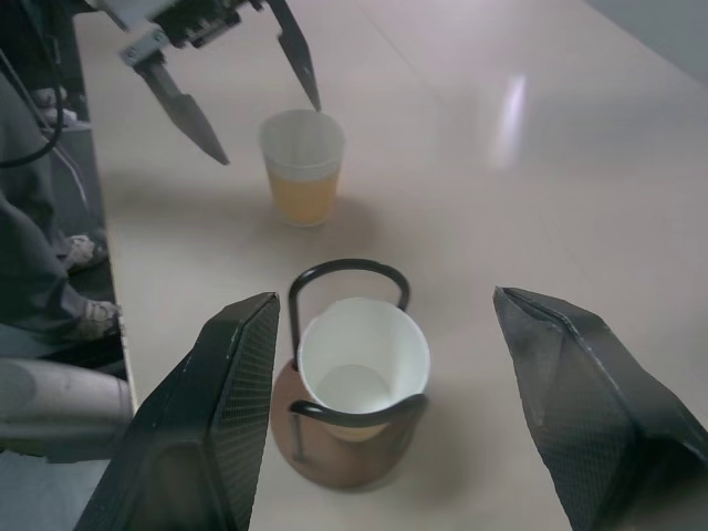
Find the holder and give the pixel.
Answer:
(344, 437)

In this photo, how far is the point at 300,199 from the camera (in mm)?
372

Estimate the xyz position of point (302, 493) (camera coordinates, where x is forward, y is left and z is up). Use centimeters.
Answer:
(28.0, 3.0, -14.8)

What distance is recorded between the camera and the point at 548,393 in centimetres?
7.8

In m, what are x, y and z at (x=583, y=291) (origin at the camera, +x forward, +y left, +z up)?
(0.386, -0.210, -0.023)

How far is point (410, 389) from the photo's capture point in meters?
0.247

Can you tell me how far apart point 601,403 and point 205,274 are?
35.0 centimetres

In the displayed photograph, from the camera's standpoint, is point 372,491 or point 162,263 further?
point 162,263

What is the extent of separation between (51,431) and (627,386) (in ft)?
1.568

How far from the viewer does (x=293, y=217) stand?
1.294 ft

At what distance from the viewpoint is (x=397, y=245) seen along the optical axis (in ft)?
1.313

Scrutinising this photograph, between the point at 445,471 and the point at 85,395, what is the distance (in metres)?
0.368

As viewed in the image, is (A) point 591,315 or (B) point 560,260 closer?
(A) point 591,315

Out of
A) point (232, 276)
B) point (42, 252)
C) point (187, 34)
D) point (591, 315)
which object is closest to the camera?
point (591, 315)

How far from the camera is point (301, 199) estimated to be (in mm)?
372

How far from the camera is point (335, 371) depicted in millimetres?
326

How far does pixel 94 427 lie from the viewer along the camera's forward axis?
1.531ft

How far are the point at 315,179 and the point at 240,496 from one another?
306 millimetres
